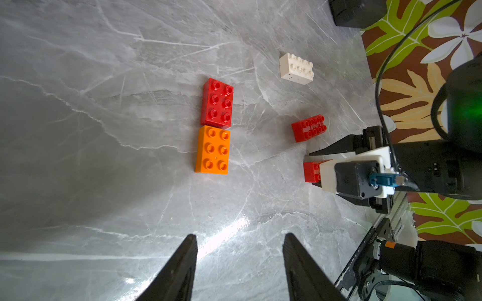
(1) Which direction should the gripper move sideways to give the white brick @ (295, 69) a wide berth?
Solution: left
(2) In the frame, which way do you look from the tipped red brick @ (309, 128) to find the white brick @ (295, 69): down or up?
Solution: up
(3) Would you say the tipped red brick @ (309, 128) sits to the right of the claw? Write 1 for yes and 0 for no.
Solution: 1
